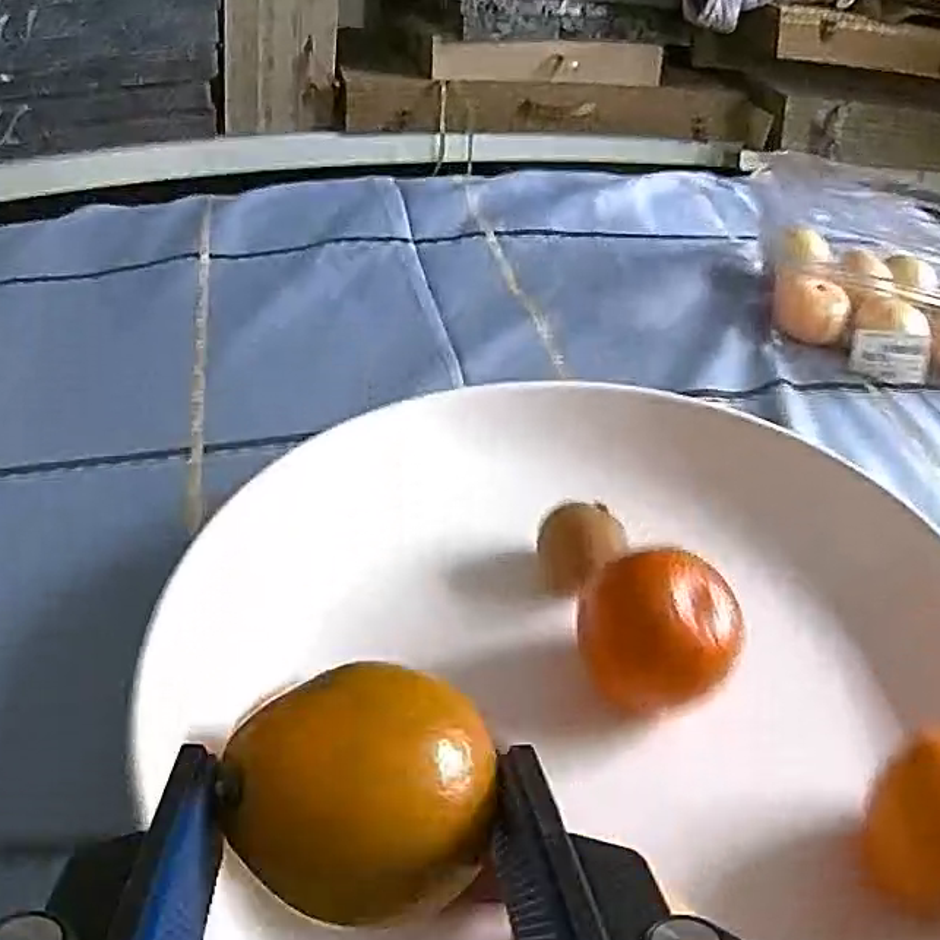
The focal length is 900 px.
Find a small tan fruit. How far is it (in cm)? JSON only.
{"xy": [576, 546], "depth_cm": 27.1}
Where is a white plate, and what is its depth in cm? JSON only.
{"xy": [357, 513], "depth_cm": 28.6}
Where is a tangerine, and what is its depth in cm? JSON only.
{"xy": [660, 626], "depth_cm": 22.4}
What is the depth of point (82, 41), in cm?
108.7
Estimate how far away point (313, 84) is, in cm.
119.8
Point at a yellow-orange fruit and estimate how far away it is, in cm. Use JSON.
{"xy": [360, 791], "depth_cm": 10.8}
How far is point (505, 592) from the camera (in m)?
0.283
